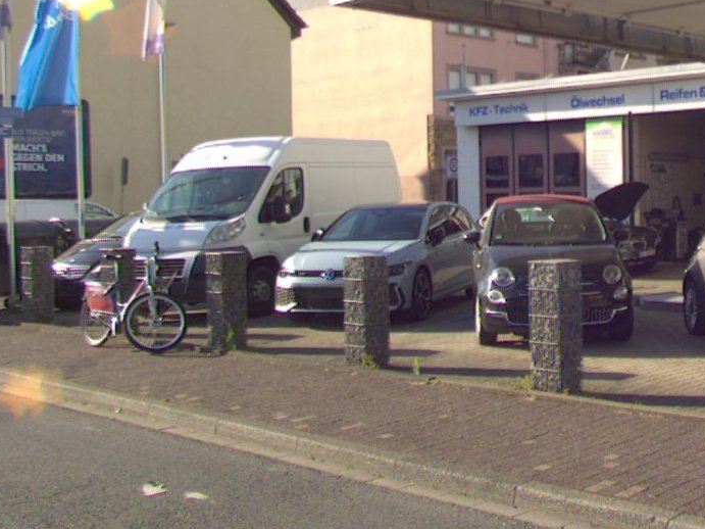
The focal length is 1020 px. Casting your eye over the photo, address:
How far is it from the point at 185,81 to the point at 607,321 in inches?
1046

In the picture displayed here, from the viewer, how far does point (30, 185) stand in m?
31.5

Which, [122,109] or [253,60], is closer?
[122,109]

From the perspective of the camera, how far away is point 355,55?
1756 inches

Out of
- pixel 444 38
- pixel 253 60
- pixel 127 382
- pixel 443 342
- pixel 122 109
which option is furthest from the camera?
pixel 444 38

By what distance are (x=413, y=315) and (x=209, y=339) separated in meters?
2.37

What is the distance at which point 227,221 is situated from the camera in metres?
13.9

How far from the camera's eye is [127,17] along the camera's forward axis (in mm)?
33125

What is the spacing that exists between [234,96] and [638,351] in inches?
1084

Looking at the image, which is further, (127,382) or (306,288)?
(306,288)

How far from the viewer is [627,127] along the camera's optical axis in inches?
839

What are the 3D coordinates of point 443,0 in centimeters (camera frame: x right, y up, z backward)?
(111, 310, -1227)

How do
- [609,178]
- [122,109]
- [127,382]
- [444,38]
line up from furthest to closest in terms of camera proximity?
[444,38], [122,109], [609,178], [127,382]

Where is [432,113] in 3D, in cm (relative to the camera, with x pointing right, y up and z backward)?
(324, 587, -4108)

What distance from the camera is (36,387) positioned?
33.7ft

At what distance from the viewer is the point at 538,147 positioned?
23.3 metres

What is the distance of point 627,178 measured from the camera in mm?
21387

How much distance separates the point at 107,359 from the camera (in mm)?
11435

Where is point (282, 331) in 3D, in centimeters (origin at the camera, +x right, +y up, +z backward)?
(-79, -78, -1291)

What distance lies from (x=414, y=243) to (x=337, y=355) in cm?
260

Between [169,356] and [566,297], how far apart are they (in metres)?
5.17

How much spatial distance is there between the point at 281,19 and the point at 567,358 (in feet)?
101

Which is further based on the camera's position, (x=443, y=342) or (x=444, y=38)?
(x=444, y=38)
